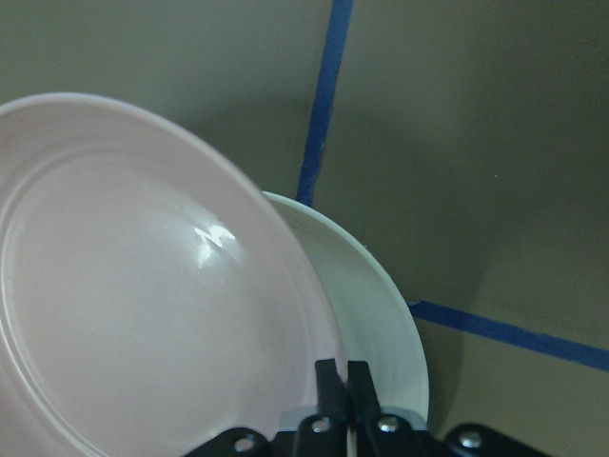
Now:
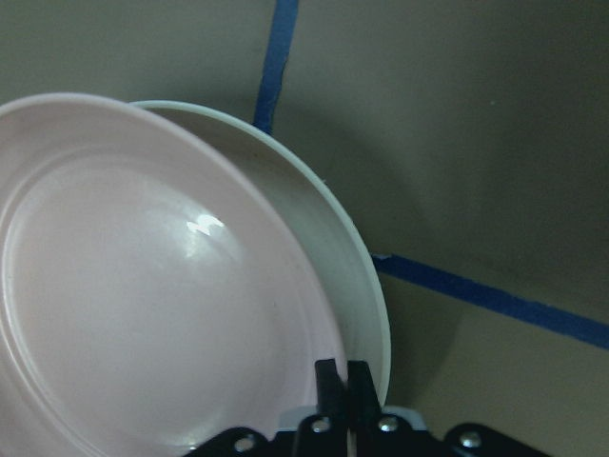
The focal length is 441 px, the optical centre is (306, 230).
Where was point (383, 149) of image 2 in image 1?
[409, 214]
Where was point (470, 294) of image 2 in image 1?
[489, 331]
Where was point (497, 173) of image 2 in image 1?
[504, 230]
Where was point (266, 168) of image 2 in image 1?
[315, 234]
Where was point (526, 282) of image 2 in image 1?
[535, 318]
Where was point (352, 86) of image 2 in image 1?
[380, 164]
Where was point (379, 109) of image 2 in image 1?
[403, 182]
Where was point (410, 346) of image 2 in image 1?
[440, 377]
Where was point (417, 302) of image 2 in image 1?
[444, 339]
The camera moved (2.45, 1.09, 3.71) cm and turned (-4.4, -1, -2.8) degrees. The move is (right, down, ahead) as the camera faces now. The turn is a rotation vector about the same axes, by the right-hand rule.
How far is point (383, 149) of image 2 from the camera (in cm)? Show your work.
In image 1: (409, 214)
Lens distortion: small
Corrected for the turn = (409, 214) rotated by (4.4, 1, 2.8) degrees = (419, 185)
Shift in x = 419 - 383 = 36 px
Pixels from centre = 419 - 306 = 113 px
Depth = (focal length · move right - pixels from centre · move ahead) / shift = (441 · 2.45 - 113 · 3.71) / 36 = (1080.45 - 419.23) / 36 = 661.22 / 36 = 18.4 cm
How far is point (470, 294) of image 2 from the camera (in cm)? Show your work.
In image 1: (489, 331)
Lens distortion: small
Corrected for the turn = (489, 331) rotated by (4.4, 1, 2.8) degrees = (491, 305)
Shift in x = 491 - 470 = 21 px
Pixels from centre = 491 - 306 = 185 px
Depth = (focal length · move right - pixels from centre · move ahead) / shift = (441 · 2.45 - 185 · 3.71) / 21 = (1080.45 - 686.35) / 21 = 394.1 / 21 = 18.8 cm
